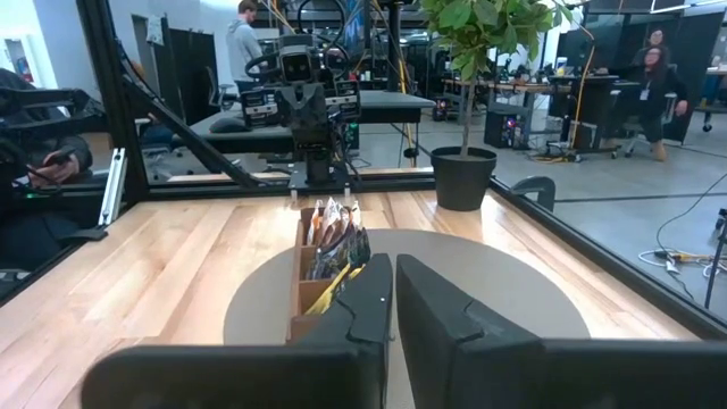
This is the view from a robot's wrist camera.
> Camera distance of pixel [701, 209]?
2839 mm or so.
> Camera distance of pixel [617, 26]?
3997 mm or so.
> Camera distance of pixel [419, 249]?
530 mm or so.
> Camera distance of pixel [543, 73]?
4264 mm or so.
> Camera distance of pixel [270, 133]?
1074 mm or so.
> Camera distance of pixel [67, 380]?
313 mm or so.
